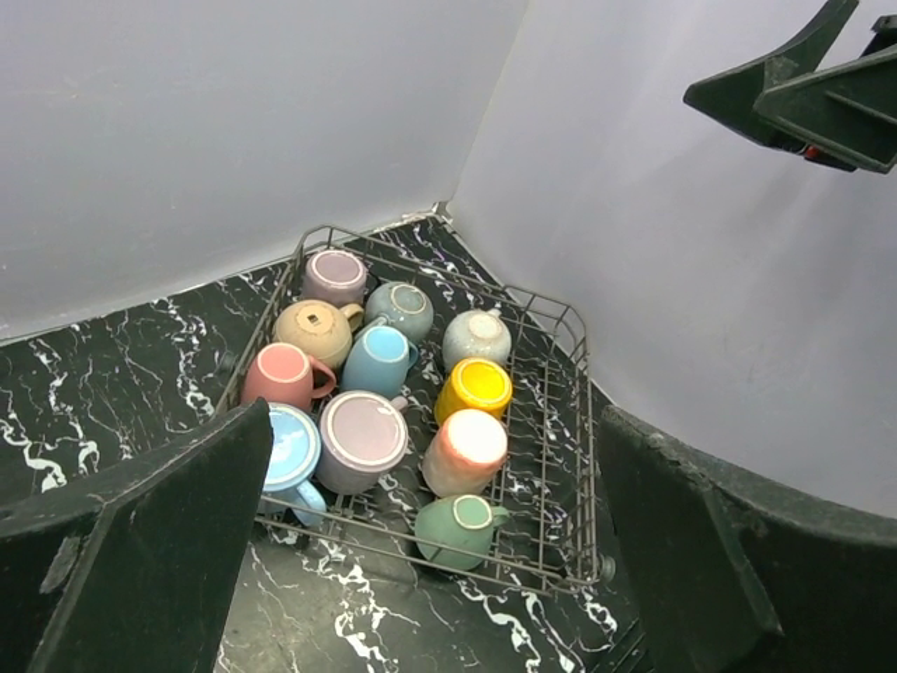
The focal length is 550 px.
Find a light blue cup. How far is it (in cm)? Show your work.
Position in the image: (381, 358)
Edges: (351, 351), (404, 378)
Apparent span = sqrt((404 - 351)**2 + (378 - 351)**2) = 59 px
Actual span ~ 7.5 cm
Depth = focal length * actual span / apparent span = 550 * 7.5 / 59 = 69.9 cm
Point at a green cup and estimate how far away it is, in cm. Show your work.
Position in the image: (463, 522)
Edges: (419, 512), (489, 545)
Apparent span = sqrt((489 - 419)**2 + (545 - 512)**2) = 77 px
Actual span ~ 8.6 cm
Depth = focal length * actual span / apparent span = 550 * 8.6 / 77 = 61.4 cm
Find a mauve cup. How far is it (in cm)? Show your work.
Position in the image: (362, 426)
Edges: (358, 492), (367, 392)
Apparent span = sqrt((367 - 358)**2 + (492 - 392)**2) = 100 px
Actual span ~ 11.4 cm
Depth = focal length * actual span / apparent span = 550 * 11.4 / 100 = 62.7 cm
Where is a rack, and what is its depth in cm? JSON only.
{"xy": [543, 553], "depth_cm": 68.9}
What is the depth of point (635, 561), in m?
0.117
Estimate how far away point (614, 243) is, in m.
0.830
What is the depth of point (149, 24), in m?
0.540
